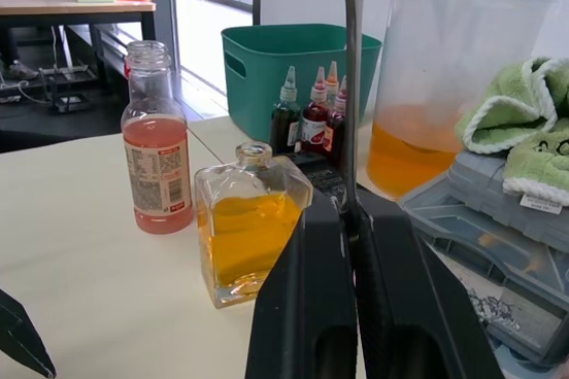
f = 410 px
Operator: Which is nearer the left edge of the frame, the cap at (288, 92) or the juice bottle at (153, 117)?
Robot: the juice bottle
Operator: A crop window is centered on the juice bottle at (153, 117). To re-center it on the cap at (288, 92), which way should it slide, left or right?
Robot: right
